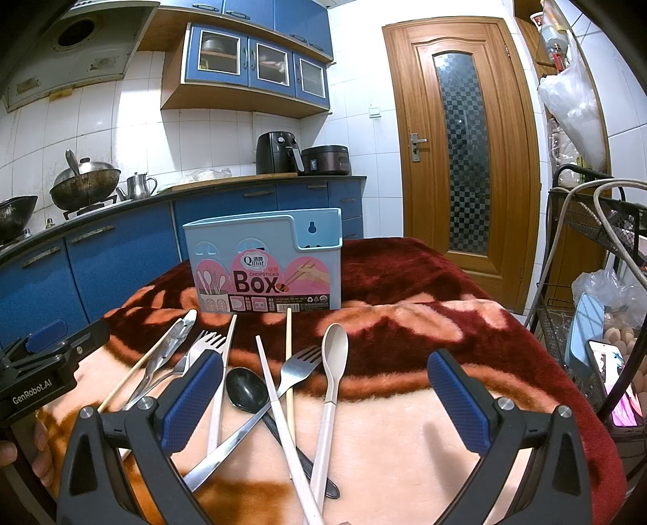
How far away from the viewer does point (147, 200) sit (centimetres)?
Approx. 57 centimetres.
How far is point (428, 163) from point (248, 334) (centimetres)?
Approx. 144 centimetres.
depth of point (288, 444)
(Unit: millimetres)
Approx. 112 millimetres.
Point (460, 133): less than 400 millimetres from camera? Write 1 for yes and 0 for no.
0
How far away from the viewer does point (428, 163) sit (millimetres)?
Approx. 1252 millimetres.
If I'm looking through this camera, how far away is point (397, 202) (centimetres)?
Approx. 148 centimetres.
